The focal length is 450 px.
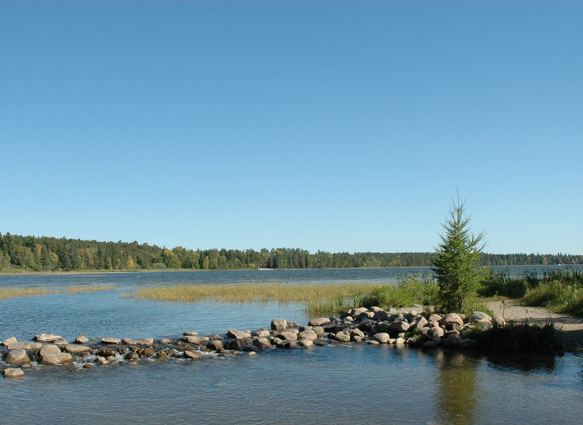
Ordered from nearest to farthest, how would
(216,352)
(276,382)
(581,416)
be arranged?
1. (581,416)
2. (276,382)
3. (216,352)

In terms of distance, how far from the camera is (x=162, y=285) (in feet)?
210

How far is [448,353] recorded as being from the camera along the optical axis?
16.8 m

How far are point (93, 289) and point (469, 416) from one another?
52.0 meters

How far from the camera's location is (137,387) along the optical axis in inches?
502

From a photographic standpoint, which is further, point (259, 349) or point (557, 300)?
point (557, 300)

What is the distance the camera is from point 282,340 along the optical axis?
62.7 ft

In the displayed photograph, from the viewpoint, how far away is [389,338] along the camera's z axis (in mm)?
19375

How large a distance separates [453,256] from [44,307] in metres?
29.4

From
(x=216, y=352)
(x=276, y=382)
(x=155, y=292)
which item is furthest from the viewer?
(x=155, y=292)

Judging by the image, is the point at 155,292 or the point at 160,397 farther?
the point at 155,292

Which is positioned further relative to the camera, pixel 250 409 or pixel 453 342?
pixel 453 342

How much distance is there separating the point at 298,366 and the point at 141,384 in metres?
5.04

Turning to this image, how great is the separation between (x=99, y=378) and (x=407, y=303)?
1889 centimetres

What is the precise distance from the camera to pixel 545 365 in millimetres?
14469

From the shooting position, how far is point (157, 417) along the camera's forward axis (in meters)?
10.3

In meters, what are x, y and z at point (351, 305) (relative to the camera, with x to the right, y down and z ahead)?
(4.11, 6.39, 31.14)

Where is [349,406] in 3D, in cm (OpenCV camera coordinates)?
(140, 473, 1106)

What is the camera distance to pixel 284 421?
10016mm

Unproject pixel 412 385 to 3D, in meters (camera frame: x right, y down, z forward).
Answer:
(3.39, 4.84, 12.72)

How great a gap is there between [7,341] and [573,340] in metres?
21.8

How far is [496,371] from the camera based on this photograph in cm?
1400

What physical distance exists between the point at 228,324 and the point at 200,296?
17.2 metres
